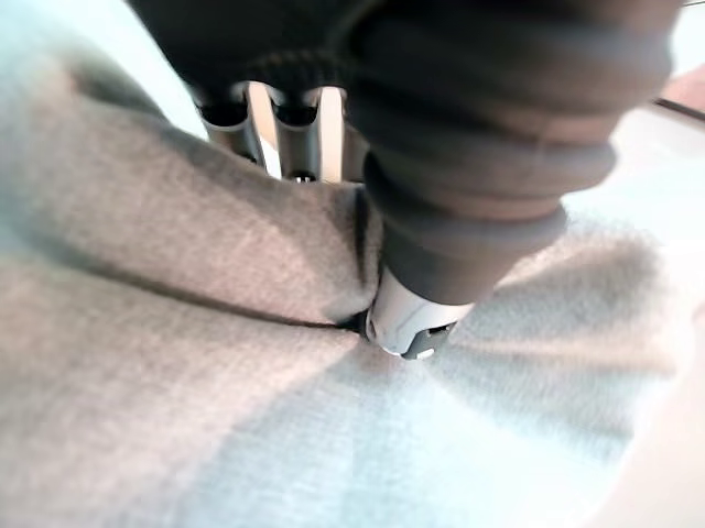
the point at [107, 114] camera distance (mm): 67
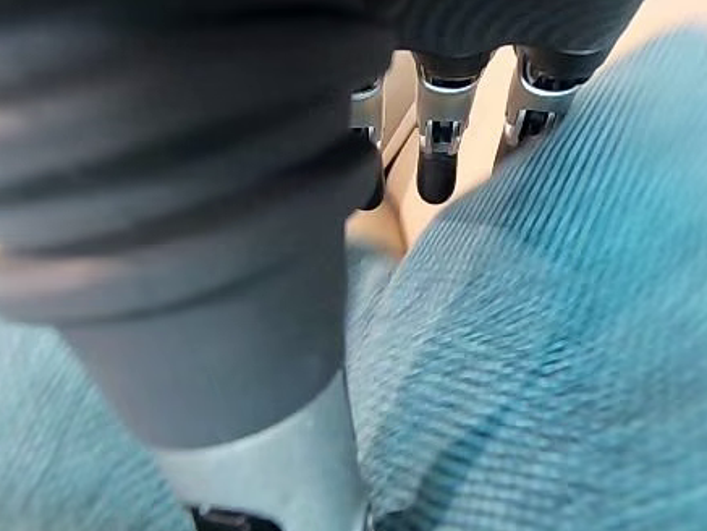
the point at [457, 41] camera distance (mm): 81
